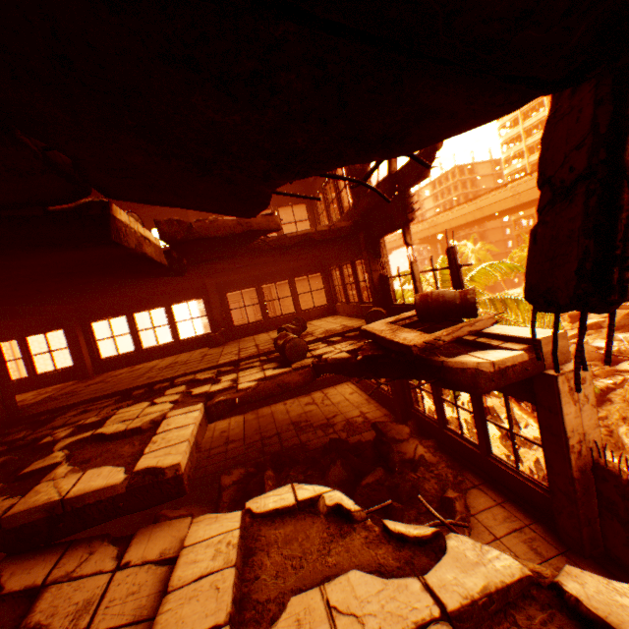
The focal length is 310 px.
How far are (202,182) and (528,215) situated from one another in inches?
2857

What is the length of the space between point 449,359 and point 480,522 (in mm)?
3024

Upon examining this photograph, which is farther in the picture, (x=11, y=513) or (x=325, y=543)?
(x=11, y=513)

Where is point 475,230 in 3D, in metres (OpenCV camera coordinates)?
(37.71, -19.72, 73.81)

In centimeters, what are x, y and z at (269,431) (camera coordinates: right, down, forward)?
(-150, 394, 1055)

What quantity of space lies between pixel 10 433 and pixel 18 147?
22.9 ft

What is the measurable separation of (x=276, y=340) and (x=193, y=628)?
559cm

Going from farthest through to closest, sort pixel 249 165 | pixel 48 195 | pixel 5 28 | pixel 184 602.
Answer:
pixel 48 195 → pixel 184 602 → pixel 249 165 → pixel 5 28

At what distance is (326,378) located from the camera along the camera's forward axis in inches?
544

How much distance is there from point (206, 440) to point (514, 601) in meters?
10.9

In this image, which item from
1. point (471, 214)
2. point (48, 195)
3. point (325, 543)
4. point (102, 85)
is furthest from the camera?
point (471, 214)

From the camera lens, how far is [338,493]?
3.06 meters

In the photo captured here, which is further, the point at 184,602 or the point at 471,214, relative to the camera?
the point at 471,214

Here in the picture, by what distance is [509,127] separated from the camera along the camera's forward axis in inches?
2429

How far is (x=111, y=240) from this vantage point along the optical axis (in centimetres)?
308

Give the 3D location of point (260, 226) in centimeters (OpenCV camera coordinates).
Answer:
(-100, -164, 586)

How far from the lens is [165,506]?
25.2ft

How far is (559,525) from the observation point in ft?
15.0

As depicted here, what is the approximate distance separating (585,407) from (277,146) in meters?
5.02

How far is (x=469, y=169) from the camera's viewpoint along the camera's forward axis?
2955 inches

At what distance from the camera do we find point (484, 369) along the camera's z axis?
412 centimetres

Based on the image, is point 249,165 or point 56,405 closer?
point 249,165

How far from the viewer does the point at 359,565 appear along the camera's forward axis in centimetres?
220
